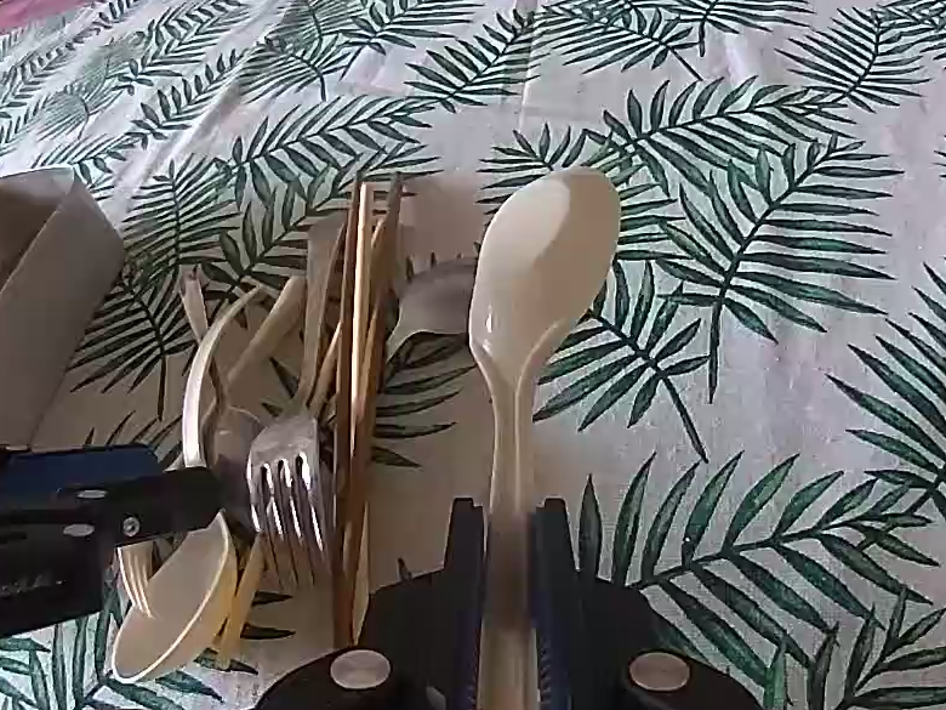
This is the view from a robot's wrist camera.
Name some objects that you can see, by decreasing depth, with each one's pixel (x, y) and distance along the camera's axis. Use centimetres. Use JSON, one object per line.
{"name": "metal spoon", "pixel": [438, 300], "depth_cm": 27.5}
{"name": "metal fork", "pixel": [291, 494], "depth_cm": 21.8}

